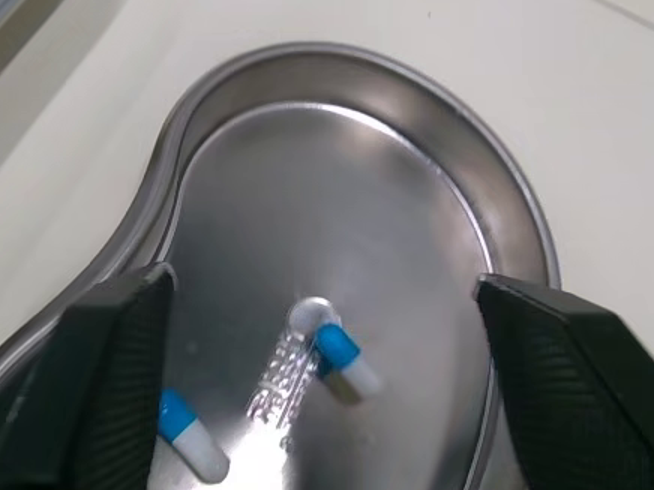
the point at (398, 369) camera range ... 167 millimetres.
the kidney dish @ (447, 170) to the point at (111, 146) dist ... 101 millimetres.
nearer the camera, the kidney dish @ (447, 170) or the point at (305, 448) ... The point at (305, 448).
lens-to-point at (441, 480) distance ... 152 millimetres.
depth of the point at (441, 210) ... 188 millimetres.
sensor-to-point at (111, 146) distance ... 165 millimetres.
